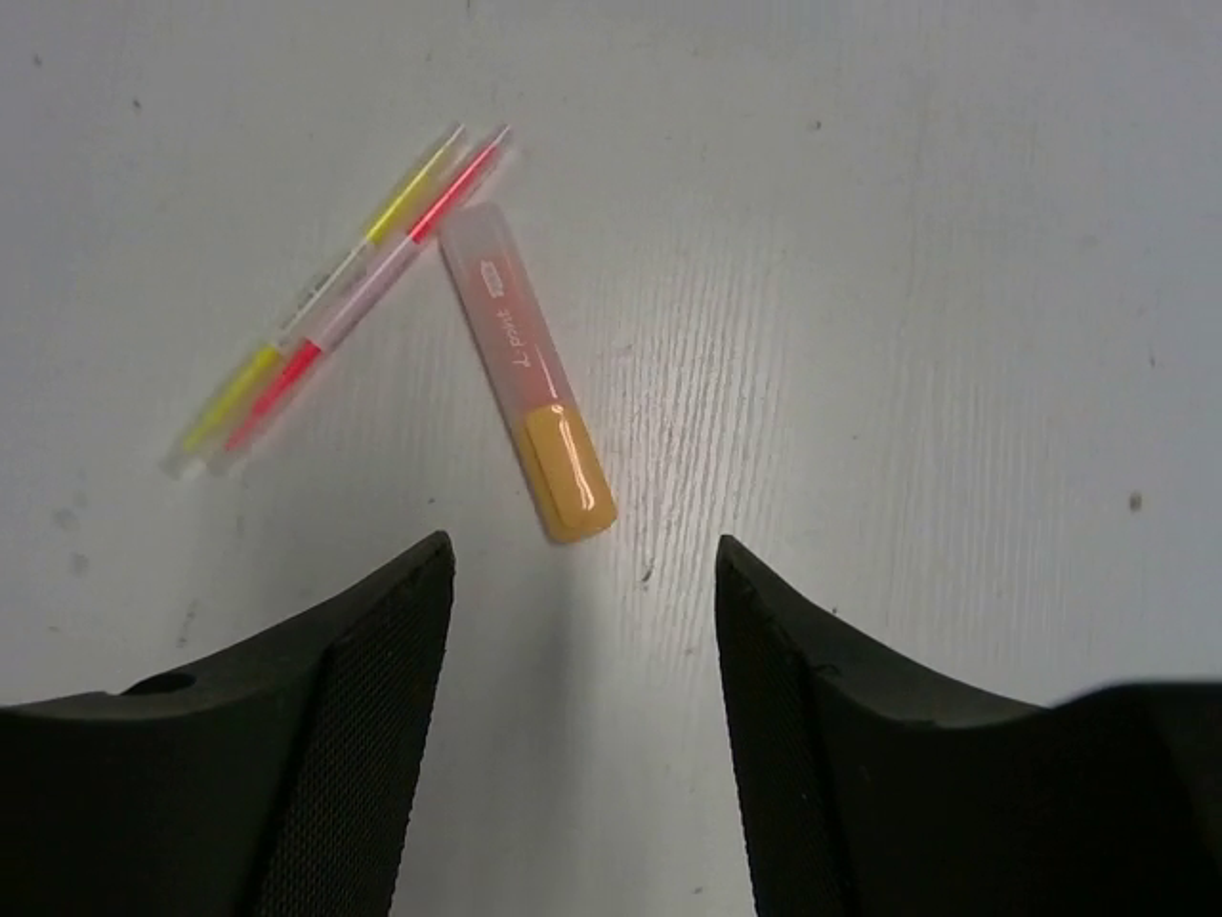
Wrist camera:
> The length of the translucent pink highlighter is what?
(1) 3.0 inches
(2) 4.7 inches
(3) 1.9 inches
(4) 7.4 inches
(2)
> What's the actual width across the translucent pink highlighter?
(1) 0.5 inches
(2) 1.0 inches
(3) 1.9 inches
(2)
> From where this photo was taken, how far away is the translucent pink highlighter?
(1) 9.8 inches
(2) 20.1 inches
(1)
